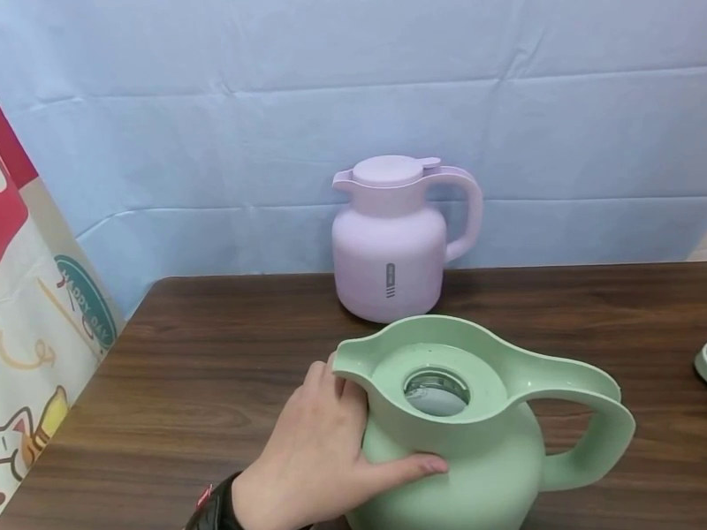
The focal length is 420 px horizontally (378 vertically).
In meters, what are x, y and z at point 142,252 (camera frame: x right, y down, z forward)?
(-0.385, -0.025, 0.728)

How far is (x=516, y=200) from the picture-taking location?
664mm

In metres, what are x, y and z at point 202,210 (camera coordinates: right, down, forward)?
(-0.257, -0.104, 0.690)

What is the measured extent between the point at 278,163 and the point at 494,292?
0.399 metres

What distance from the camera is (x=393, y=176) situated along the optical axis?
0.546 m

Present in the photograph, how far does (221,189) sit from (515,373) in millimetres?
520

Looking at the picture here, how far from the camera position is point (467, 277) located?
739 mm

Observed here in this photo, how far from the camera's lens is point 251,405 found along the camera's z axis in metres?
0.548

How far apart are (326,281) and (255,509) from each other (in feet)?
1.667

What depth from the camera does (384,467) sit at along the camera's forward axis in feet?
0.905

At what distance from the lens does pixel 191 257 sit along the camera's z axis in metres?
0.762

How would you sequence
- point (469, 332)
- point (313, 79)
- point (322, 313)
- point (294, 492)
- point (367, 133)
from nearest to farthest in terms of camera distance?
point (294, 492)
point (469, 332)
point (313, 79)
point (367, 133)
point (322, 313)

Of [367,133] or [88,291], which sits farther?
[88,291]

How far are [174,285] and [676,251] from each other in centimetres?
83.0

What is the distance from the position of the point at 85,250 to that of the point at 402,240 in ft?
1.726

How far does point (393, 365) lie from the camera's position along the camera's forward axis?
0.326 metres

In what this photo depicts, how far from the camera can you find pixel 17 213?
483mm

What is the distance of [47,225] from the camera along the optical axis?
638 millimetres

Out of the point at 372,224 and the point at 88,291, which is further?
the point at 88,291

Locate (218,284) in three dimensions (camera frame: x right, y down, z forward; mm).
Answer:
(-250, 40, 759)

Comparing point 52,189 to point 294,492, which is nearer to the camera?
point 294,492

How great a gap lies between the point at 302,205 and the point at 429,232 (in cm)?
22.1

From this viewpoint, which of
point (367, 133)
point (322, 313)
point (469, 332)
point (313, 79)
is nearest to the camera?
point (469, 332)
